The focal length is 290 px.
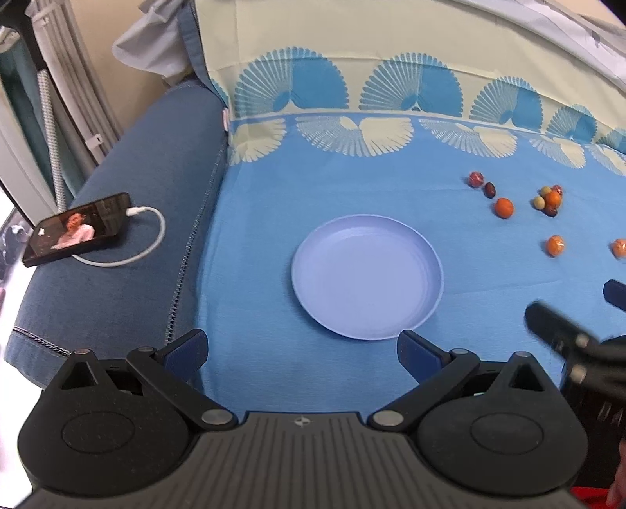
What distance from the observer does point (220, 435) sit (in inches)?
2.07

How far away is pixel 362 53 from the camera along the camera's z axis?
0.524 meters

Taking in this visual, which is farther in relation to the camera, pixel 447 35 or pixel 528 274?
pixel 447 35

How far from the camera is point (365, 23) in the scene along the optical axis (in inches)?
18.65

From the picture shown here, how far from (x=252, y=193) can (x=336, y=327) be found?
11.95 inches

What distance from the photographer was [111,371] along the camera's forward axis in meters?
0.078

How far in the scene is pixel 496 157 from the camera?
1.749ft

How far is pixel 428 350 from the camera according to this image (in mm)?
108

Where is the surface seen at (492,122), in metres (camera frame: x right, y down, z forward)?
(0.513, -0.378, 0.607)

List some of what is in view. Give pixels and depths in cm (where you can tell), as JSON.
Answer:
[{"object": "white charging cable", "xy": [164, 228]}, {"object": "phone", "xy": [79, 228], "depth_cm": 26.2}, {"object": "lavender plate", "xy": [368, 309], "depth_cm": 36.0}]

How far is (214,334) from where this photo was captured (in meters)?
0.350

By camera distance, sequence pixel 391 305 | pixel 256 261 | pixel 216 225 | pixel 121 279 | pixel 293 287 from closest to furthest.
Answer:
pixel 121 279, pixel 391 305, pixel 293 287, pixel 256 261, pixel 216 225

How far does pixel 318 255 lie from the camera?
16.13 inches

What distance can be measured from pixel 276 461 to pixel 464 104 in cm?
81.3

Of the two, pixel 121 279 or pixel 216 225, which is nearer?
pixel 121 279

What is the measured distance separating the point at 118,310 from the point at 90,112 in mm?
811

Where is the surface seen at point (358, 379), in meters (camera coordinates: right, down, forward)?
(0.061, 0.136, 0.310)

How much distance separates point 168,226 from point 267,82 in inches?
16.80
